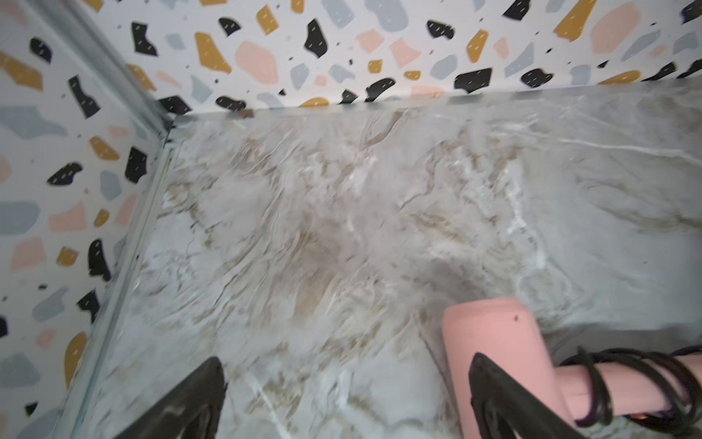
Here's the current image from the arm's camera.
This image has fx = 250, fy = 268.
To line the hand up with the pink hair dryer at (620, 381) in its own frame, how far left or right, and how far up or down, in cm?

Right: 21.7 cm; down: 10.1 cm

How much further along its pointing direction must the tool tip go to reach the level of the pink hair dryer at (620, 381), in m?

0.060 m

